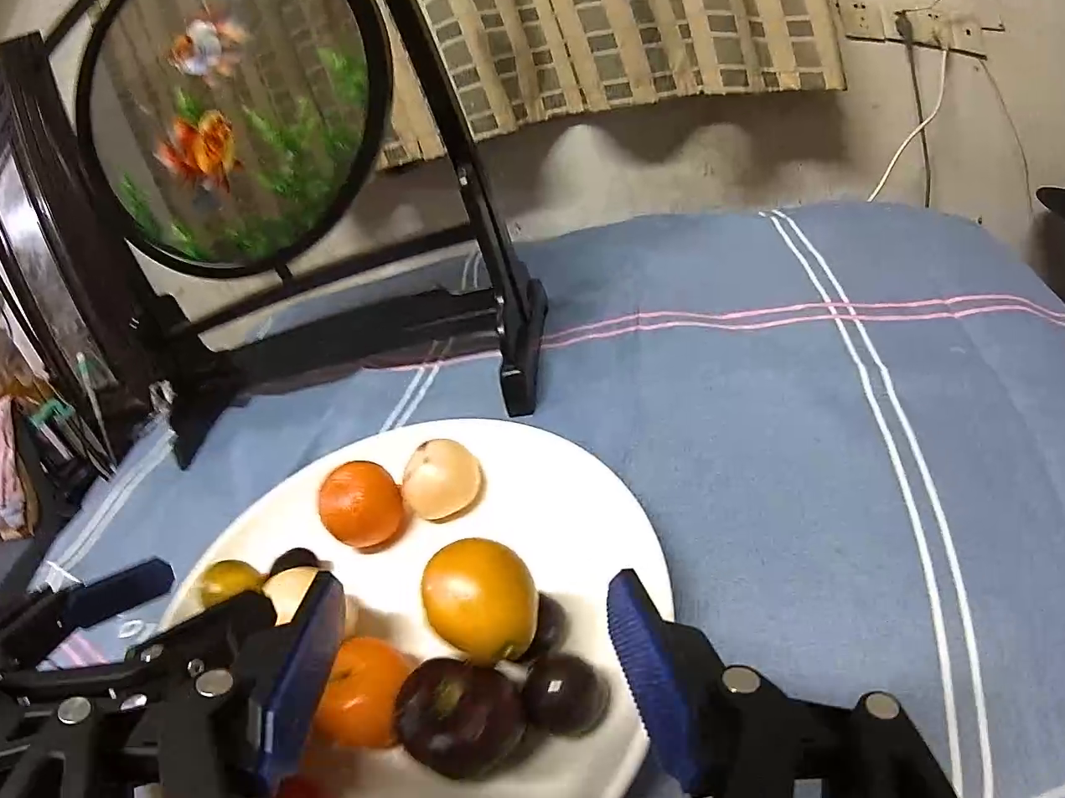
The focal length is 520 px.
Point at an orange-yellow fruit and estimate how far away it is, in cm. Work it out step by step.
Pixel: (358, 496)
Edges: (349, 462), (370, 548)
Size in the image = √((370 - 349)² + (548 - 462)²) = 89 px
Actual size ≈ 4.6 cm
Distance from the camera = focal length · actual size / size in the image = 520 · 4.6 / 89 = 26.9 cm
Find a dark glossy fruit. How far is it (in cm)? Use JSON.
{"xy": [460, 713], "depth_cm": 13.6}
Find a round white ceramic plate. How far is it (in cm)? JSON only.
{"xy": [549, 501], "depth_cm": 23.1}
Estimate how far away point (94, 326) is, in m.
1.192
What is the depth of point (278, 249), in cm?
36.0
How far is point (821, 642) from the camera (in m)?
0.147
